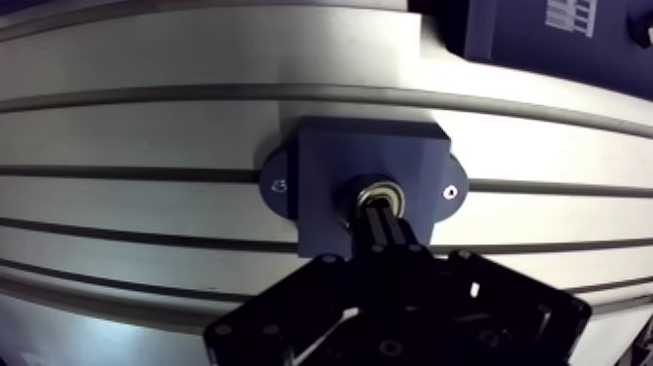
From where this photo was taken, how far away is the spot at (215, 32) in mm? Reply in plain English. The depth is 175 millimeters.
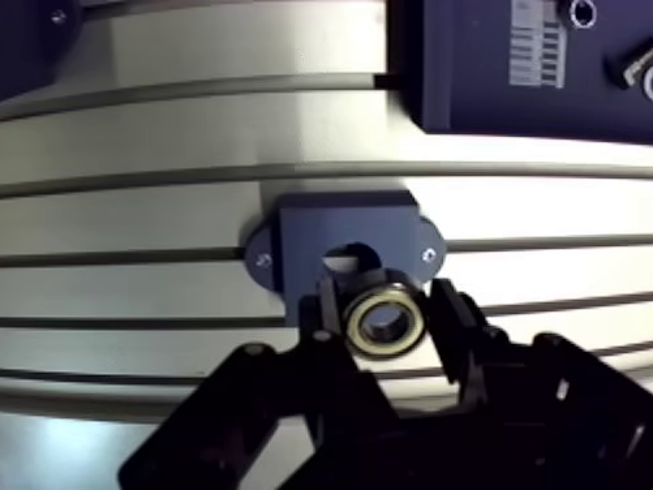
From where this photo was taken, how far away is the dark tray @ (465, 80) in mm? Reply in plain English. The depth is 254 millimeters.
